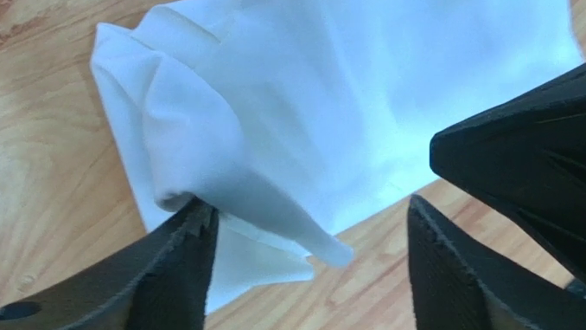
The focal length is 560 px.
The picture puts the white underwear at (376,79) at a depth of 7.0 in.
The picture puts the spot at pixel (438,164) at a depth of 6.1 in.
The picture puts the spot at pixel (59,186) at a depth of 6.1 in.
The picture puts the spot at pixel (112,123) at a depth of 6.0 in.
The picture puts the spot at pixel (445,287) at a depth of 4.1 in.
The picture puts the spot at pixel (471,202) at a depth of 8.2 in.
